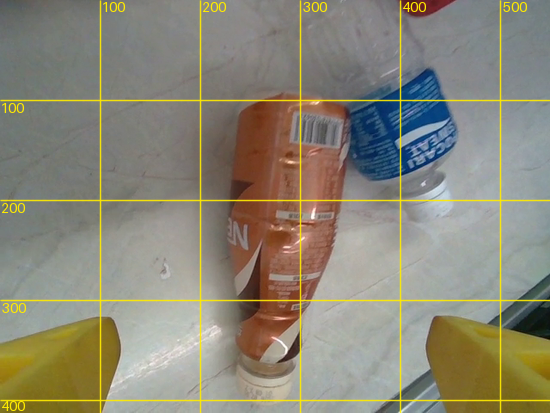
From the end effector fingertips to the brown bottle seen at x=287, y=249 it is 2.6 inches.
